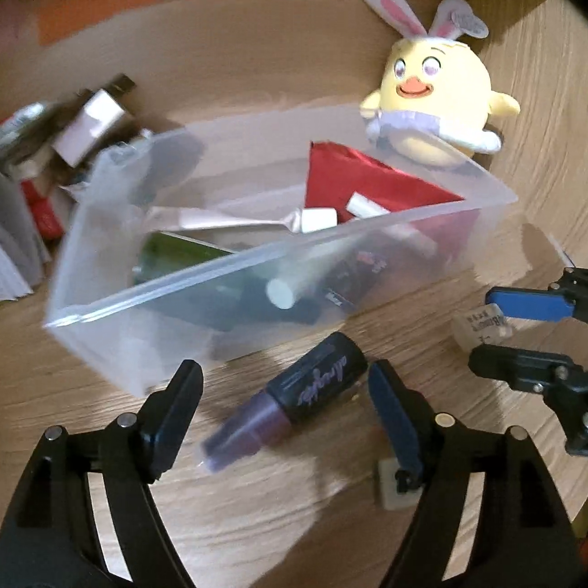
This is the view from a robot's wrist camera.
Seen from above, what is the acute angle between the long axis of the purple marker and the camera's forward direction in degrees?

49°

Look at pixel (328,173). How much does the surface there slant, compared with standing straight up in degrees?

13°

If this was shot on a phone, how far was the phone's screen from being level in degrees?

38°

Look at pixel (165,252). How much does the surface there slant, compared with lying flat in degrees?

22°

